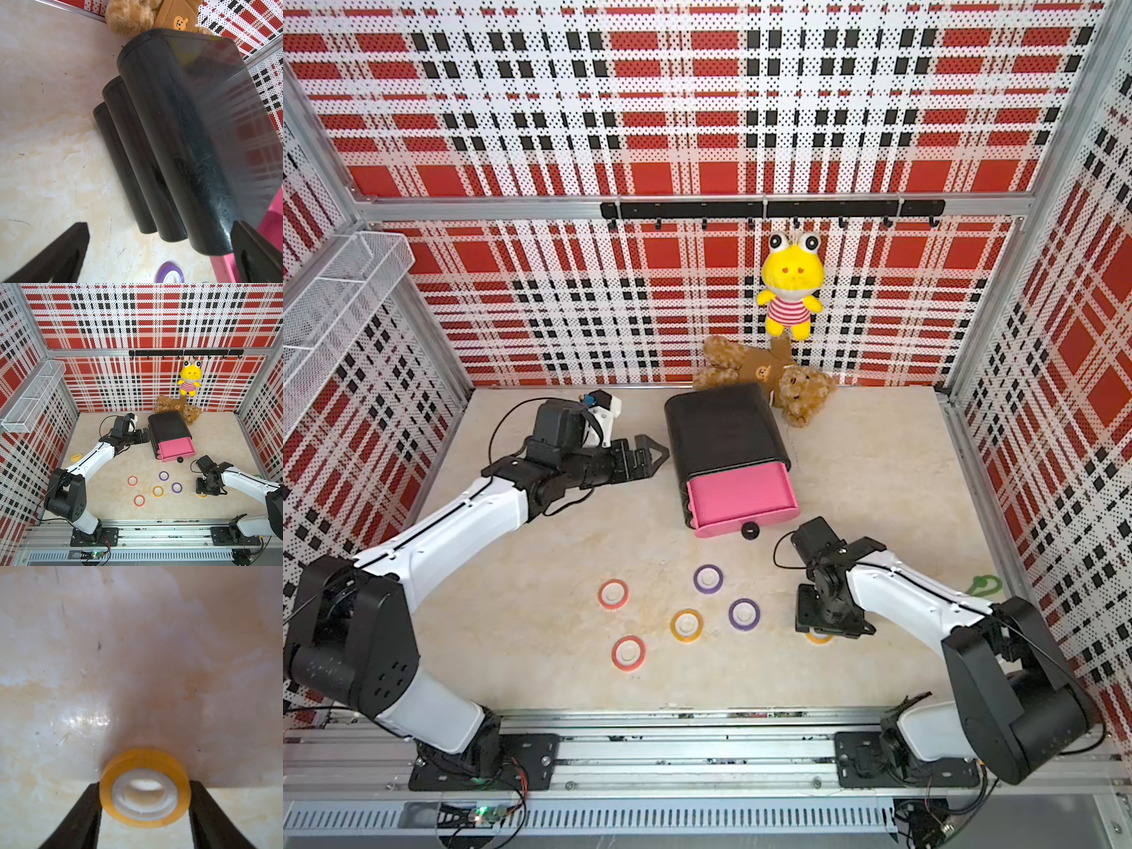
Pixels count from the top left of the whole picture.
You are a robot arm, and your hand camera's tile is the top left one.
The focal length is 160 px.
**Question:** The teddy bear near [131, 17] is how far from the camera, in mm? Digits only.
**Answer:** 282

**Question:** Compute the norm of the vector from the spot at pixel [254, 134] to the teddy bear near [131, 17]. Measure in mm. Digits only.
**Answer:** 272

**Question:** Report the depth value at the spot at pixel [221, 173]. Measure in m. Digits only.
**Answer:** 0.131

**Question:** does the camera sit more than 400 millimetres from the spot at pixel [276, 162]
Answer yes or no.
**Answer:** no

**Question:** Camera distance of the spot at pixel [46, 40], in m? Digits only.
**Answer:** 0.291

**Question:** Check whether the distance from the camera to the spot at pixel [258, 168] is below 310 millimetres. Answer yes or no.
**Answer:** yes

